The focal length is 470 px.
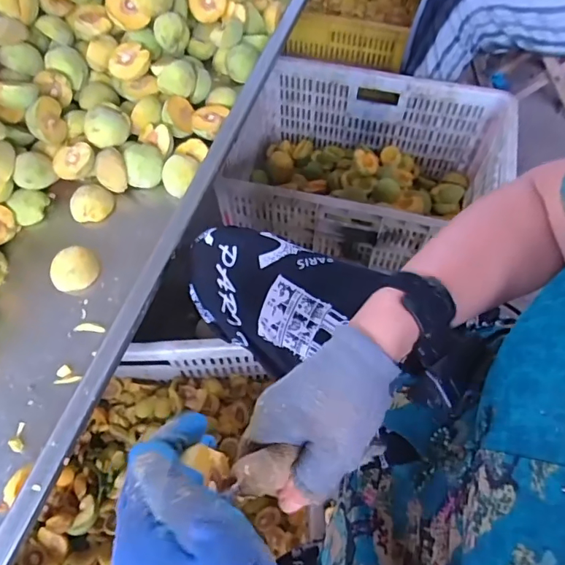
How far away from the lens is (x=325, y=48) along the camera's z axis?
1.147 meters

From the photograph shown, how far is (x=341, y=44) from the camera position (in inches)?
44.00

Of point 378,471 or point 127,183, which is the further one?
point 127,183

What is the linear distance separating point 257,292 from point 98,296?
0.213 meters

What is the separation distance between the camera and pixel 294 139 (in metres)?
1.154

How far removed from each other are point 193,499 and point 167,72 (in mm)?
612

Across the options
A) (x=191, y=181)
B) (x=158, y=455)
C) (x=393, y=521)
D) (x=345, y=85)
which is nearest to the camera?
(x=158, y=455)

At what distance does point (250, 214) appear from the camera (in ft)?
2.956

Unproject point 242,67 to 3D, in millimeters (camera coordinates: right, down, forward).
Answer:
(-63, -340, 738)

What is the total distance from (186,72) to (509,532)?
0.670m

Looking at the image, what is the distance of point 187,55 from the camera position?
77.6 centimetres

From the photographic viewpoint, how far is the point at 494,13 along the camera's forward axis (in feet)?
2.749

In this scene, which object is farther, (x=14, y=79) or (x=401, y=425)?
(x=14, y=79)

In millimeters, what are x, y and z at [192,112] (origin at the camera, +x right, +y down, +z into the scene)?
(-135, -254, 697)

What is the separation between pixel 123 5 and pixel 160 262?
439mm

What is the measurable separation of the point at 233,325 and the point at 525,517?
334mm

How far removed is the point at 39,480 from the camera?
1.381 feet

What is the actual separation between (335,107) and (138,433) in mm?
780

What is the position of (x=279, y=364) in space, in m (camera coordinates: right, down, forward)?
(-0.004, 0.091, 0.519)

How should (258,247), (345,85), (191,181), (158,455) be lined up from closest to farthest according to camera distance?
(158,455) < (258,247) < (191,181) < (345,85)

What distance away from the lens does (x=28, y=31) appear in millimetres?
668

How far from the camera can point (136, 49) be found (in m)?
0.702

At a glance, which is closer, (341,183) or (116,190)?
(116,190)
